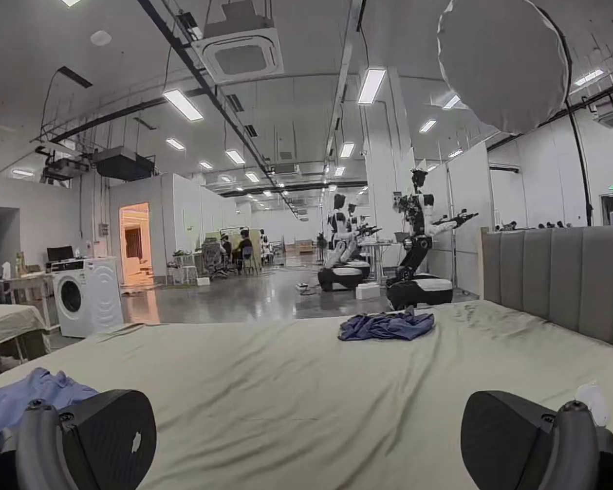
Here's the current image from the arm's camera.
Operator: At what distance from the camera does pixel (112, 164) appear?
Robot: roughly 5.86 m
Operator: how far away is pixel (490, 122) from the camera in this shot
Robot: roughly 1.28 m
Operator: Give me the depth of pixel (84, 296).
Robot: roughly 2.23 m
